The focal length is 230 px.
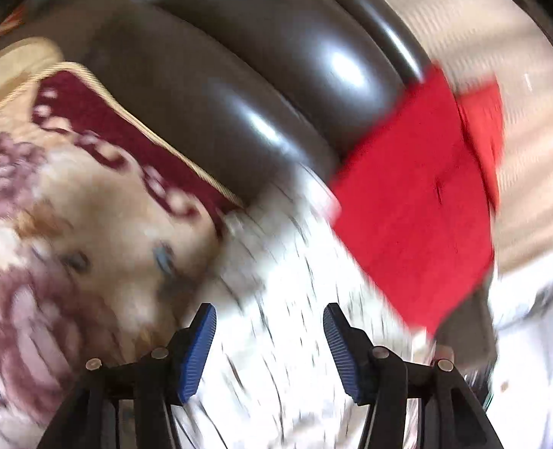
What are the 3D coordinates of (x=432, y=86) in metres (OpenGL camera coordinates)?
(0.364, 0.333, -0.380)

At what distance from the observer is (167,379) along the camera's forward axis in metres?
0.058

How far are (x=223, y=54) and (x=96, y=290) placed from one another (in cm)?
36.8

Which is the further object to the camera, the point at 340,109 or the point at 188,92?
the point at 340,109

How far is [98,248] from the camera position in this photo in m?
0.151

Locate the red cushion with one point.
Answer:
(417, 222)

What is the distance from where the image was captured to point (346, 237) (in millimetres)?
446

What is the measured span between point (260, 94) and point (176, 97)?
130mm

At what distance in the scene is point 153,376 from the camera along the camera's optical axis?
56 millimetres

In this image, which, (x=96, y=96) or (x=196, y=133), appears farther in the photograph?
(x=196, y=133)

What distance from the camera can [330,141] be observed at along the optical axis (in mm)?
404

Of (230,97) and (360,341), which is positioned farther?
(230,97)

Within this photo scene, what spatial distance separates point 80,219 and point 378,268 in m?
0.559

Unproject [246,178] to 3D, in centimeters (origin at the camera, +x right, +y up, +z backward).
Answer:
(-4.6, 7.3, -36.2)

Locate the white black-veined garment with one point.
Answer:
(280, 290)

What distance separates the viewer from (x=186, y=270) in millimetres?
206

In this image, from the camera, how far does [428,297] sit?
0.626 metres

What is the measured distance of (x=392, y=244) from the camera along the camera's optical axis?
1.624ft

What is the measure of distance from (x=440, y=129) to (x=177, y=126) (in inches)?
22.26
